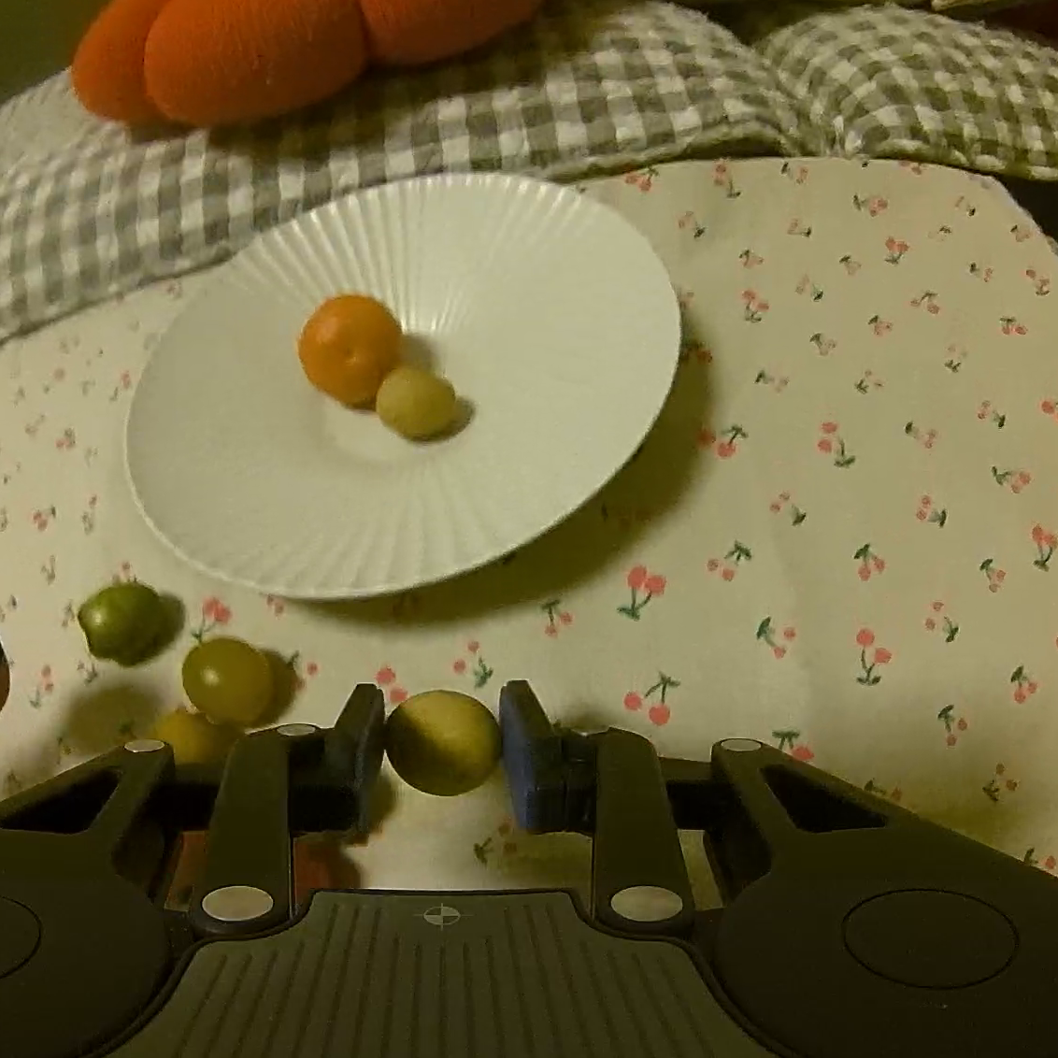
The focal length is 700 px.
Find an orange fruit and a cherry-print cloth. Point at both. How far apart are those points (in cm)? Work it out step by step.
Orange fruit: pixel (351, 339), depth ≈ 25.8 cm
Cherry-print cloth: pixel (892, 541), depth ≈ 20.1 cm
Gap in the image plane ≈ 20.1 cm
Depth gap = 25.8 − 20.1 = 5.7 cm
Distance = √(gap in the image plane² + depth gap²) = √(20.1² + 5.7²) = 20.9 cm
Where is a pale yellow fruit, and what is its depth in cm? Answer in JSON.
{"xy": [440, 736], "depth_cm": 12.6}
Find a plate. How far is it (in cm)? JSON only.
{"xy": [518, 284], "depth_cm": 27.8}
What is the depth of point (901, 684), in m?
0.176
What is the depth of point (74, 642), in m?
0.260
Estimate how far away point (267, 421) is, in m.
0.278
